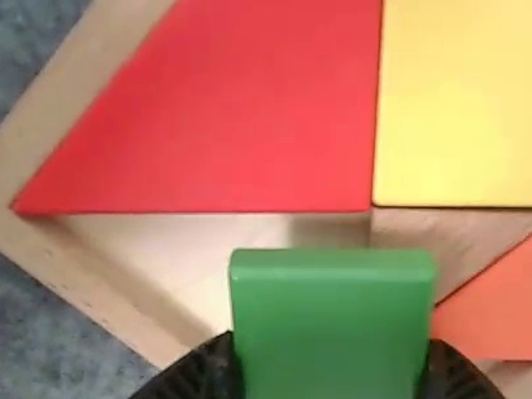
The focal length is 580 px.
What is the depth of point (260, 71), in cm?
9.8
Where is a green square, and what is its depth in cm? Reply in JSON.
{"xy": [327, 327], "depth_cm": 10.4}
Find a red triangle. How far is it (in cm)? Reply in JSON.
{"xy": [231, 95], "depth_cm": 9.9}
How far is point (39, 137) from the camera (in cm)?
10.4
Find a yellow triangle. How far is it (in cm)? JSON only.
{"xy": [502, 80], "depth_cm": 9.8}
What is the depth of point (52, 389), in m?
0.14
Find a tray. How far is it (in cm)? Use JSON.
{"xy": [68, 95], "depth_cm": 10.1}
